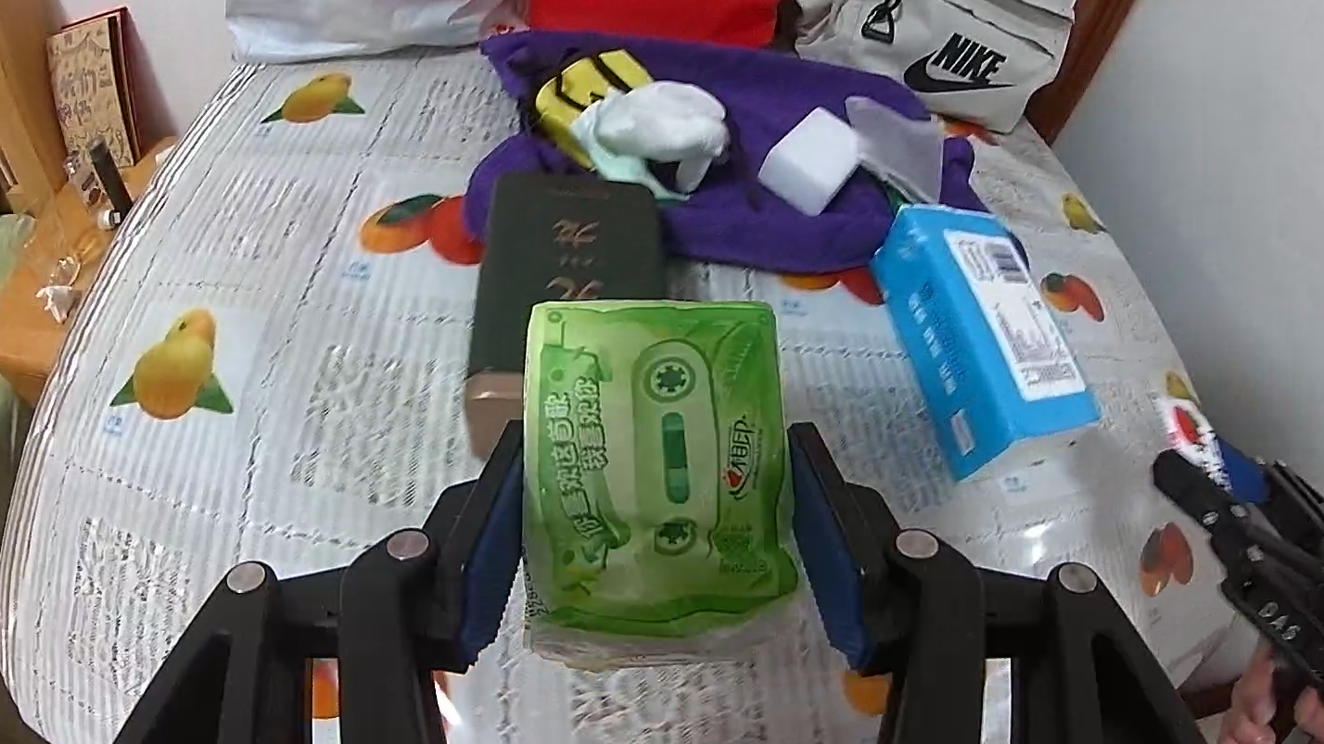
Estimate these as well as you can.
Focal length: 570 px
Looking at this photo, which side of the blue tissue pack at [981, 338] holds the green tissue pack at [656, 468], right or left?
left
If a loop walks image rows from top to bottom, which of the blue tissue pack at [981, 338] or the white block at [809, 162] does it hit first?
the white block
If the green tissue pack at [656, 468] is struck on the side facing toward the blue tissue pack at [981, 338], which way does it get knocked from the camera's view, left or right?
left
